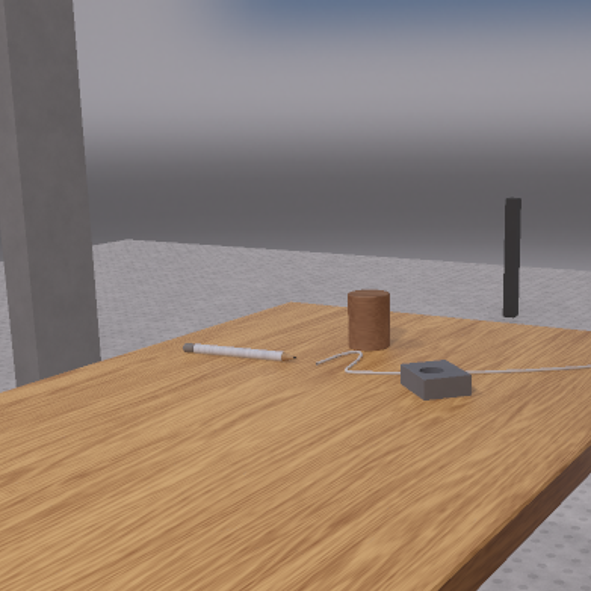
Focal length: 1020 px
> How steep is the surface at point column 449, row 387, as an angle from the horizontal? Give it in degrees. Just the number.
90
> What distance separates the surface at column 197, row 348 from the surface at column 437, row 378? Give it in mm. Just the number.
318
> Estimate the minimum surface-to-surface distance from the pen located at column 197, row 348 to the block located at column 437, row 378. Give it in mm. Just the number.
141
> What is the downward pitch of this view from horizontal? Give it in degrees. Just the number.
11
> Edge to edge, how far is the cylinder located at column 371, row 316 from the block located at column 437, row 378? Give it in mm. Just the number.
140
